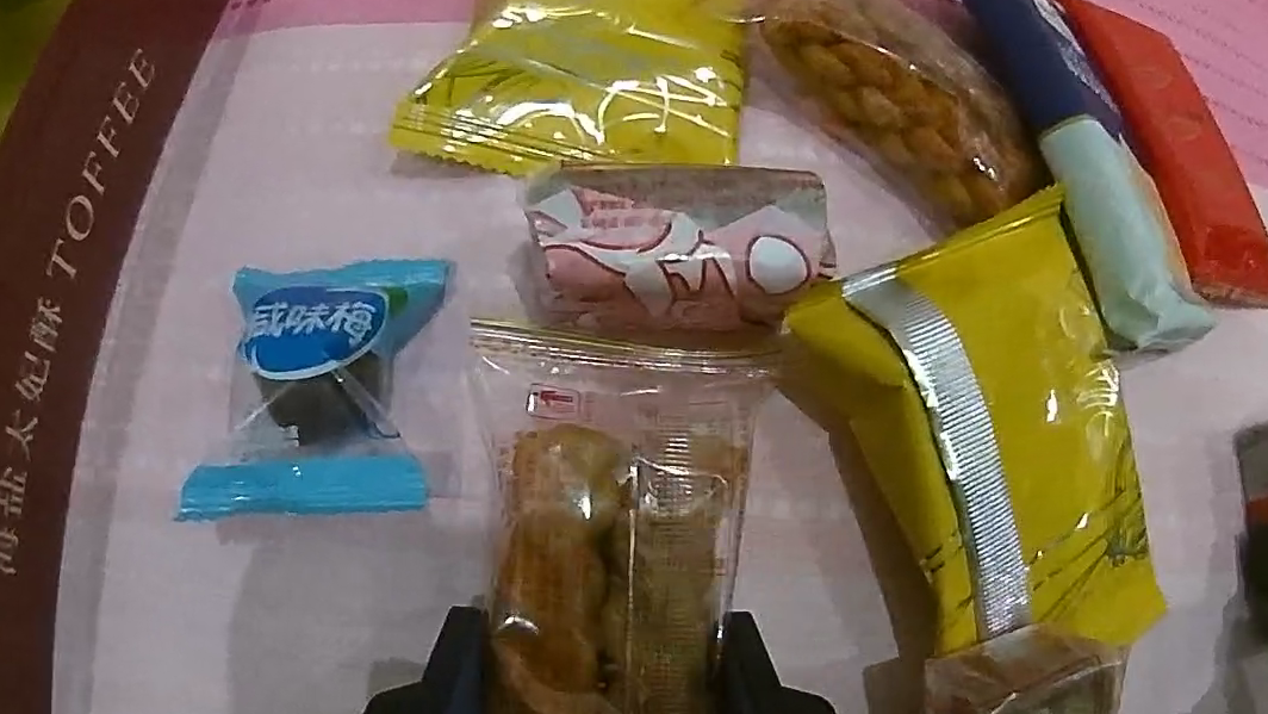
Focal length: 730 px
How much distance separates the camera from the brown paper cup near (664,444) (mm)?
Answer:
not found
From this photo, how wide is the pink wrapped sweet near (678,241) (mm)?
Answer:
27
